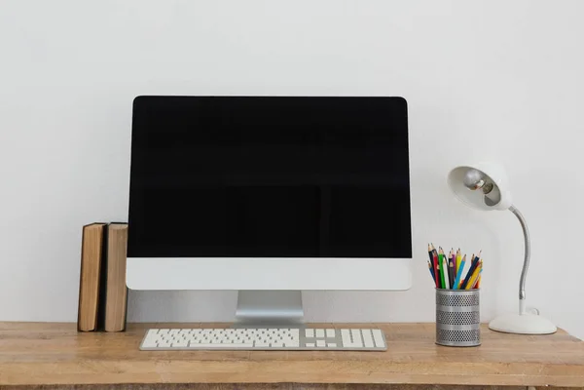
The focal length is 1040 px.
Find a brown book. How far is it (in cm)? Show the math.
Position in the image: (90, 276)
Opposite edges: (86, 331), (93, 223)
Size in pixels = sqrt((93 - 86)^2 + (331 - 223)^2) = 108 px
True size: about 23.1 cm
Distance from the camera = focal length * true size / size in pixels = 1040 * 23.1 / 108 = 222.4 cm
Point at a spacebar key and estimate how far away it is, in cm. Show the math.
Position in the image: (221, 346)
Opposite edges: (189, 346), (252, 346)
Size in pixels = 252 - 189 = 63 px
True size: about 12.4 cm
Distance from the camera = focal length * true size / size in pixels = 1040 * 12.4 / 63 = 204.7 cm
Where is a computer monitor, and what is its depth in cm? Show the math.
Position in the image: (269, 197)
Opposite edges: (130, 197), (409, 197)
Size in pixels = 409 - 130 = 279 px
True size: about 59.4 cm
Distance from the camera = focal length * true size / size in pixels = 1040 * 59.4 / 279 = 221.4 cm
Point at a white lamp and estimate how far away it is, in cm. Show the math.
Position in the image: (487, 198)
Opposite edges: (475, 165), (531, 332)
Size in pixels = sqrt((531 - 475)^2 + (332 - 165)^2) = 176 px
True size: about 38.3 cm
Distance from the camera = focal length * true size / size in pixels = 1040 * 38.3 / 176 = 226.3 cm
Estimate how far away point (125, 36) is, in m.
2.423
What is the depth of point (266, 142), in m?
2.231
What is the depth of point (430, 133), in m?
2.423
